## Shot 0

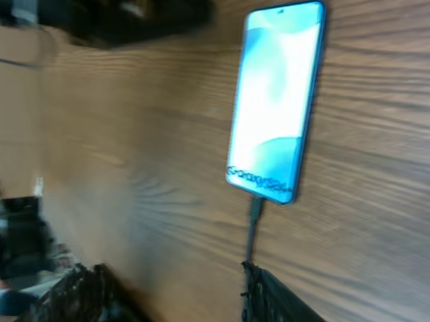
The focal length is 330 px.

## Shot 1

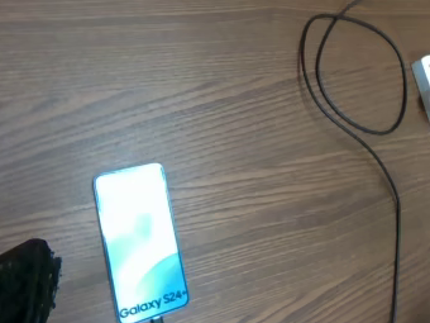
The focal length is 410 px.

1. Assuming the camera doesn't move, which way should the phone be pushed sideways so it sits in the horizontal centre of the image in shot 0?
Left
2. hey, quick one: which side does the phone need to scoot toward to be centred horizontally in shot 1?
Right
